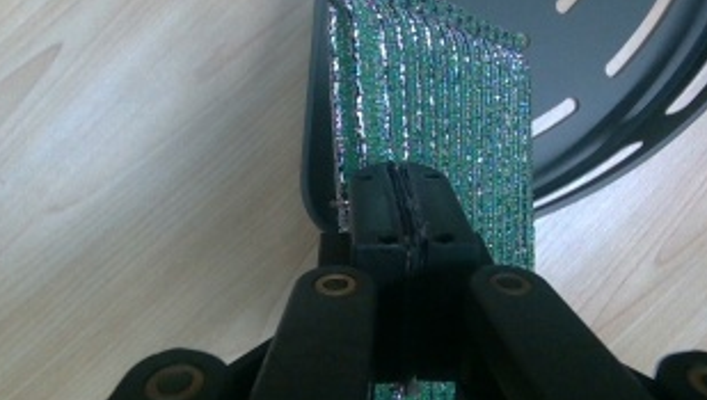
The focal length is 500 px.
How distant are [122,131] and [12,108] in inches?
1.95

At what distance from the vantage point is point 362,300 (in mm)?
71

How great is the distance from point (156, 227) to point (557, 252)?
19.5 cm

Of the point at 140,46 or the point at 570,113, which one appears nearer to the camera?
the point at 140,46

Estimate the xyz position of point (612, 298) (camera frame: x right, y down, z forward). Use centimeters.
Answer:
(13.1, 5.0, 25.4)

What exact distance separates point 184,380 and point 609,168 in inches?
8.36

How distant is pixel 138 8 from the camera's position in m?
0.224

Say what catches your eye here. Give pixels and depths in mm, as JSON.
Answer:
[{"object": "tray", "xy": [664, 19], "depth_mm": 248}]

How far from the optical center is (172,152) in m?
0.229

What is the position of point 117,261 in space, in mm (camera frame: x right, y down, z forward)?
(-109, 29, 229)

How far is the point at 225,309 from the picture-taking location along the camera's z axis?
0.235 metres

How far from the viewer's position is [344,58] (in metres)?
0.130

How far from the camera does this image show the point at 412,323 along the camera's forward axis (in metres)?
0.084

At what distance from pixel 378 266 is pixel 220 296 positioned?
169 mm

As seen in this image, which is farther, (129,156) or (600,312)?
(600,312)

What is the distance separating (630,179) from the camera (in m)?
0.252

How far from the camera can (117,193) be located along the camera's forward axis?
22.7 cm

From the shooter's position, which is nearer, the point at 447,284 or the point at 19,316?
the point at 447,284
